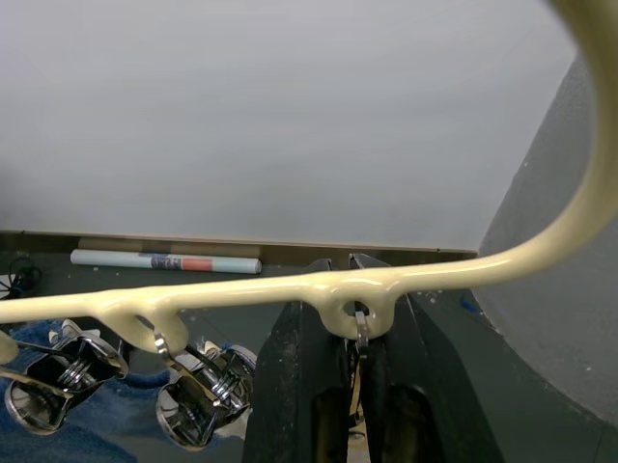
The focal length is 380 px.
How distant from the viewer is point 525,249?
0.229 feet

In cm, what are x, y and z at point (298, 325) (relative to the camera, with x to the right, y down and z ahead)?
(-0.2, 1.8, 7.1)

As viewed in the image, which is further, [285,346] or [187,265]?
[187,265]

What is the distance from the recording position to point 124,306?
0.230 ft

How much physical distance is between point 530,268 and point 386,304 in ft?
0.091

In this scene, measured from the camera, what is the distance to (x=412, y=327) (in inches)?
2.76

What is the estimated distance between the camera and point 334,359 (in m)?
0.065

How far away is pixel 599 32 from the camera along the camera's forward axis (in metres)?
0.068

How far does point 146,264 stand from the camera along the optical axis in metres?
1.112

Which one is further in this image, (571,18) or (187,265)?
(187,265)

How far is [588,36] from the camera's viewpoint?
6.8cm

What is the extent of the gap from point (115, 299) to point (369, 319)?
0.157 ft

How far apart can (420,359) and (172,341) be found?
1.86 inches

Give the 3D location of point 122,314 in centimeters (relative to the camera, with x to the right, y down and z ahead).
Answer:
(-3.6, 1.6, 7.1)

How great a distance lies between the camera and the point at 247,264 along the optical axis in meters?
1.074

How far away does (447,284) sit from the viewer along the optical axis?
0.217 ft

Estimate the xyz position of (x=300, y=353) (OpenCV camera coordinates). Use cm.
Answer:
(-0.2, 2.1, 6.6)

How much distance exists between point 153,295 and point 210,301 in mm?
11
